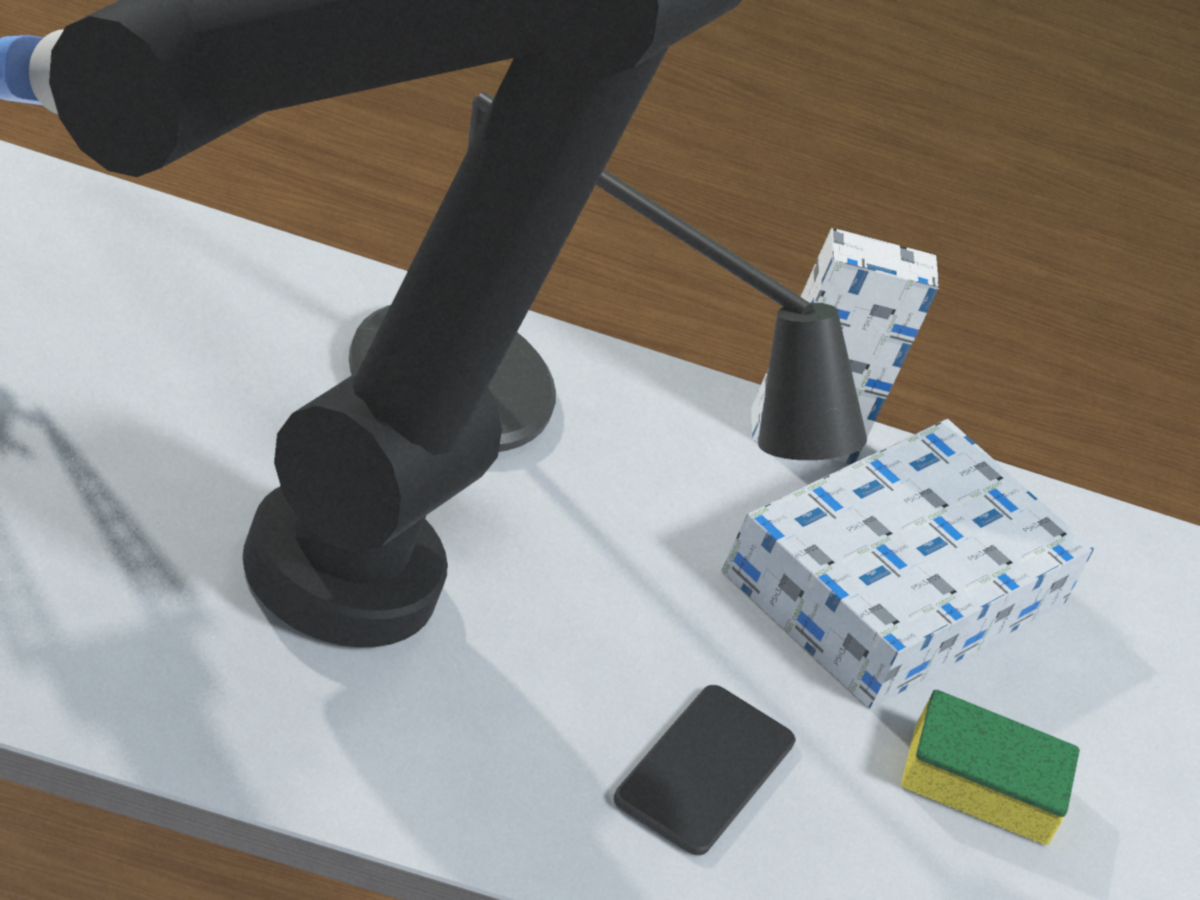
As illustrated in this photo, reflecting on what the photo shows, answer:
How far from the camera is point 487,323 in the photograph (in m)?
2.50

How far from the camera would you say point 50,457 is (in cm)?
270.4

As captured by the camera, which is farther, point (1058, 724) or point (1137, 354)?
point (1137, 354)

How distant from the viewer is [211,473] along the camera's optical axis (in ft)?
9.00

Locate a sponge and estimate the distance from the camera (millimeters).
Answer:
(991, 767), 2713 millimeters

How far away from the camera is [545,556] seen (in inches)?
109.68

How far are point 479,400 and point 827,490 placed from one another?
362 millimetres

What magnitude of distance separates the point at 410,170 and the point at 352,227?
13.9 centimetres

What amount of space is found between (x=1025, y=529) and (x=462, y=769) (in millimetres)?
503

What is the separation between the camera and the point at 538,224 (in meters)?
2.44

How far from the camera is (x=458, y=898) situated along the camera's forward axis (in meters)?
2.54

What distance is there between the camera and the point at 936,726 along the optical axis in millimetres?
2727

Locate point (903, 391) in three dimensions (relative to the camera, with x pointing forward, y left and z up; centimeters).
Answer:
(438.0, -33.1, 6.4)

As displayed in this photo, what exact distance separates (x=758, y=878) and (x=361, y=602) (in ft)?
1.04

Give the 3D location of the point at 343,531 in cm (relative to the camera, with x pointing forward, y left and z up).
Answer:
(260.2, 16.6, -5.3)

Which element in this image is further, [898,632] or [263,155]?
[263,155]

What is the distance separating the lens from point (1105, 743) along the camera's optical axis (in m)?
2.82

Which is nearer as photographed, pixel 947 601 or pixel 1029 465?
pixel 947 601
